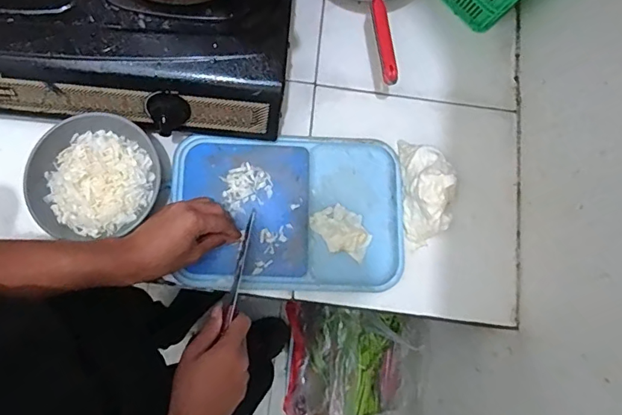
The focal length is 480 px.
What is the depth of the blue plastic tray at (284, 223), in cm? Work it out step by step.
Edges: (171, 198), (401, 198)
Actual span ≈ 30.5 cm
Apparent span = 401 - 171 = 230 px
Depth = focal length × actual span / apparent span = 480 × 30.5 / 230 = 63.7 cm
